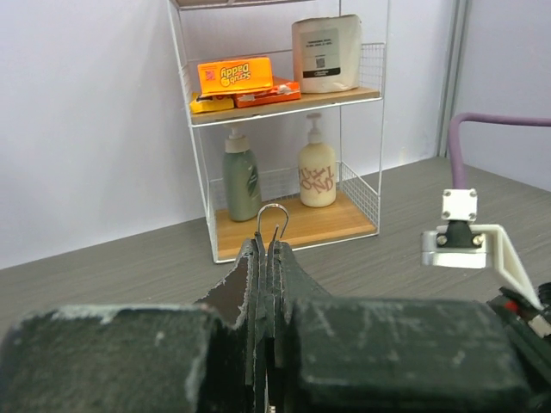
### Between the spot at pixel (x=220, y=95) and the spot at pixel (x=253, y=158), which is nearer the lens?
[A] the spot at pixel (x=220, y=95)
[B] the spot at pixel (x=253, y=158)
[A]

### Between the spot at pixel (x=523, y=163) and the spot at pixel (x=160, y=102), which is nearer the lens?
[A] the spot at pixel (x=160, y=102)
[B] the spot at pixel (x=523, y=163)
[A]

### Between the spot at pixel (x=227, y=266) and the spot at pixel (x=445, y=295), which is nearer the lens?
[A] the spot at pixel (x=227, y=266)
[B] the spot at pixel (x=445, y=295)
[B]

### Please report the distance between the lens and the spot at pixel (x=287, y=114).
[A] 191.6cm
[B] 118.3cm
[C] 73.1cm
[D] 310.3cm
[C]

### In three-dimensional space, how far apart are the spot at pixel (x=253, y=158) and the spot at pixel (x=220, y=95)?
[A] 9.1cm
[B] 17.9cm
[B]

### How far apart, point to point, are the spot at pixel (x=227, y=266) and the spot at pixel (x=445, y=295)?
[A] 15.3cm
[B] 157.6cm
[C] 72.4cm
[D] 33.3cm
[D]

